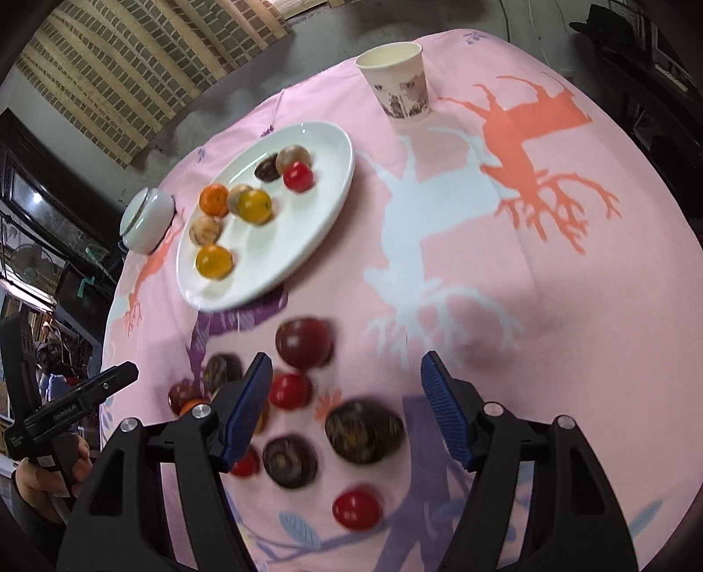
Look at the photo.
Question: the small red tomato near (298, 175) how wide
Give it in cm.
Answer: 3.0 centimetres

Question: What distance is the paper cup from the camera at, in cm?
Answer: 19.1 centimetres

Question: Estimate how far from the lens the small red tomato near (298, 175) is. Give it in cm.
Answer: 25.8 centimetres

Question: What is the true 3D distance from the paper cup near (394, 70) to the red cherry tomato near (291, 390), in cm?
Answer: 28.9 centimetres

